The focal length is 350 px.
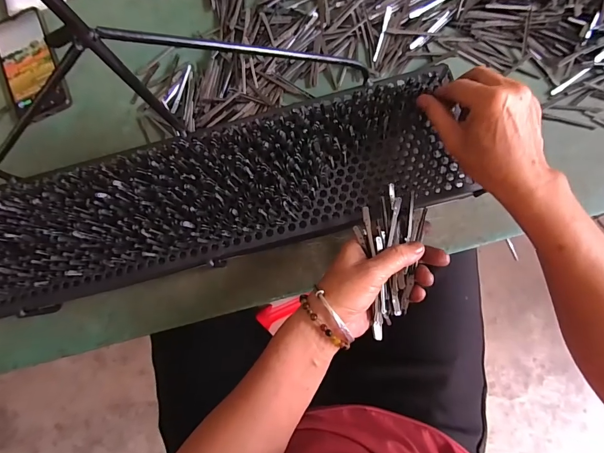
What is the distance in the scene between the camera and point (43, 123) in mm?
461

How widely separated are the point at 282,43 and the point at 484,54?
0.835ft

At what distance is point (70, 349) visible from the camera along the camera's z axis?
0.446 meters

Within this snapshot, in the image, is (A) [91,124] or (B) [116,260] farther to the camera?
(A) [91,124]

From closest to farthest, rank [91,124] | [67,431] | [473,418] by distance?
1. [473,418]
2. [91,124]
3. [67,431]

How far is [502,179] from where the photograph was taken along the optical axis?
28.7 centimetres

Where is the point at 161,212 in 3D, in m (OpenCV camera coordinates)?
(-0.143, -0.015, 0.356)

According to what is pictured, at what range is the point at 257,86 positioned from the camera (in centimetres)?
44.9

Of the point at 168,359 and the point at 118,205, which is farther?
the point at 168,359

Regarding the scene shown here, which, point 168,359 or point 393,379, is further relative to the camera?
point 168,359

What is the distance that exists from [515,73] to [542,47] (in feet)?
0.154

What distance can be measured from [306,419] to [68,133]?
470 mm

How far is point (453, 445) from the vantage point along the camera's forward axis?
1.214ft

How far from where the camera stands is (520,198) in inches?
11.17

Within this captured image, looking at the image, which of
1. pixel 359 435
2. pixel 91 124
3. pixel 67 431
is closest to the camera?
pixel 359 435

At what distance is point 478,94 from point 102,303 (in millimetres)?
463

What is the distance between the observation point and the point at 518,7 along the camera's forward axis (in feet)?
1.389

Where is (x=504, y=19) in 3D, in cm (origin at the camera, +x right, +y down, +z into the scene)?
(25.3, -25.9, 43.1)

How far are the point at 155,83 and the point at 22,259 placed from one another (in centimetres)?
26.6

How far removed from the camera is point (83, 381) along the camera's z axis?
1.069 m

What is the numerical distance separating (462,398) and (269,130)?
1.265 feet

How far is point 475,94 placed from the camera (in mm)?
287

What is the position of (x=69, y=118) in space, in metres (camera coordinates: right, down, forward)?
(-0.318, -0.148, 0.472)
